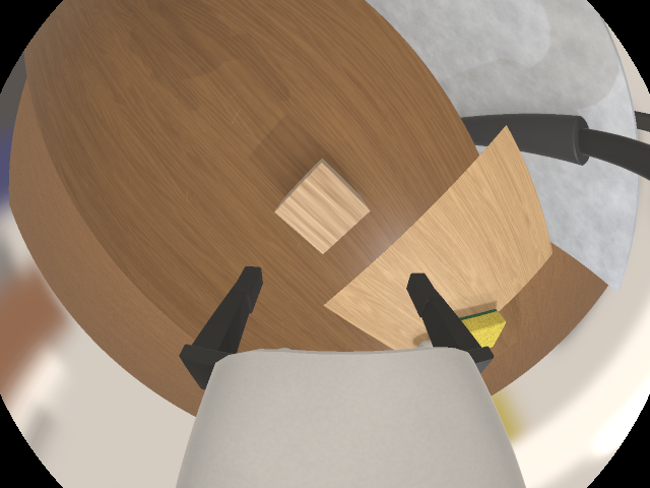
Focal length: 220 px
closest between the point at column 382, row 264 and the block located at column 322, row 206 - the block located at column 322, row 206
true distance the sponge located at column 484, row 326 to the point at column 300, row 199 - 359 mm
lens-to-sponge located at column 484, row 326 distance - 292 mm
dist the point at column 262, row 315 to the block located at column 322, row 206 - 211 mm
